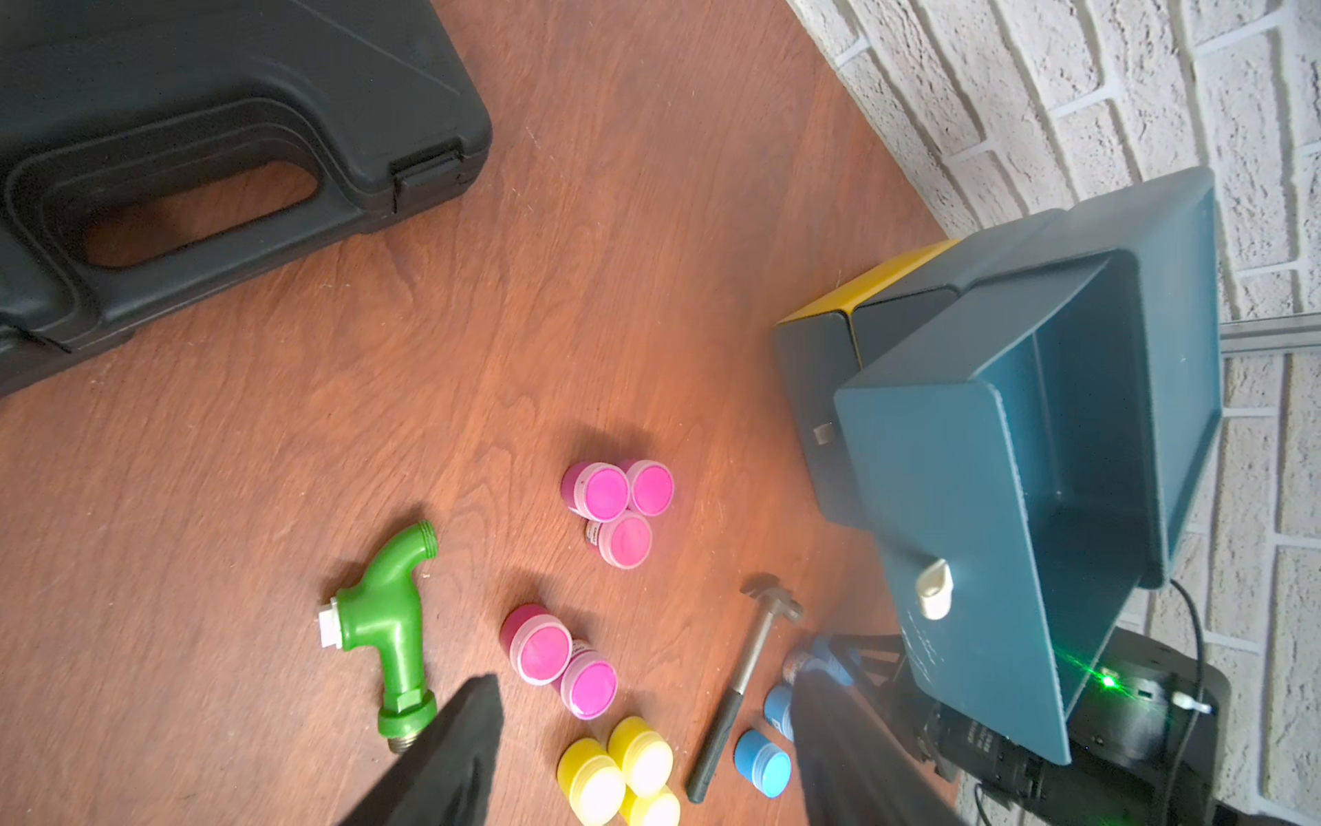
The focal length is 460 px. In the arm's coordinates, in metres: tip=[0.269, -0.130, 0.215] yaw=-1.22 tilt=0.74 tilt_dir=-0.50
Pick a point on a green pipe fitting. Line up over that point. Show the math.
Green pipe fitting: at (373, 612)
Where the gripper would land: (447, 519)
Gap right in the image ≈ -0.036 m
Gap up in the image ≈ -0.035 m
Image right, in the arm's axes = (cos(yaw), sin(yaw)) = (cos(-1.22), sin(-1.22)) = (0.344, -0.939)
Image up, in the arm's axes = (-sin(yaw), cos(yaw)) = (0.939, 0.344)
Move = gap right × image right + gap up × image up = -0.036 × (0.344, -0.939) + (-0.035) × (0.939, 0.344) = (-0.045, 0.022) m
New position = tip + move = (0.269, -0.130) + (-0.045, 0.022) = (0.224, -0.108) m
Distance to move = √((-0.045)² + 0.022²) = 0.050 m
Lined up to begin with (within 0.02 m)? 0.050 ≥ 0.02, so no
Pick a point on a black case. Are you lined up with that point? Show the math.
Black case: at (158, 96)
Where the gripper would land: (447, 519)
Gap right in the image ≈ -0.100 m
Gap up in the image ≈ 0.154 m
Image right, in the arm's axes = (cos(yaw), sin(yaw)) = (cos(-1.22), sin(-1.22)) = (0.344, -0.939)
Image up, in the arm's axes = (-sin(yaw), cos(yaw)) = (0.939, 0.344)
Move = gap right × image right + gap up × image up = -0.100 × (0.344, -0.939) + 0.154 × (0.939, 0.344) = (0.110, 0.147) m
New position = tip + move = (0.269, -0.130) + (0.110, 0.147) = (0.379, 0.017) m
Distance to move = √(0.110² + 0.147²) = 0.184 m
Lined up (within 0.02 m)? 0.184 ≥ 0.02, so no
